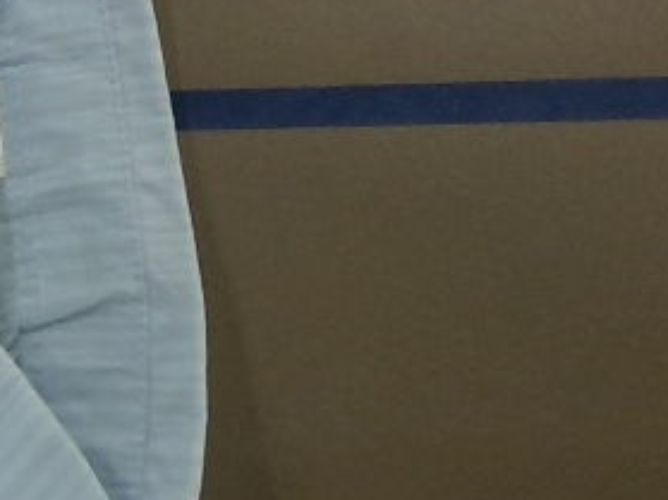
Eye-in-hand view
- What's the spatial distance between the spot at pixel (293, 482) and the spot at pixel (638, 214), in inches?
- Straight line: 3.9 in.
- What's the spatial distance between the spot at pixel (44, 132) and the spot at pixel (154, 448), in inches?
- Straight line: 3.0 in.
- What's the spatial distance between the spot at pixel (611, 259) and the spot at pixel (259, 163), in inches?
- Straight line: 3.2 in.
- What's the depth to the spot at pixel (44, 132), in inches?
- Roughly 10.0 in from the viewpoint.
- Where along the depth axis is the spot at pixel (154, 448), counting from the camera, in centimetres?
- About 24.7 cm from the camera.
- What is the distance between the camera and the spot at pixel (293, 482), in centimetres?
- Looks like 25.1 cm.
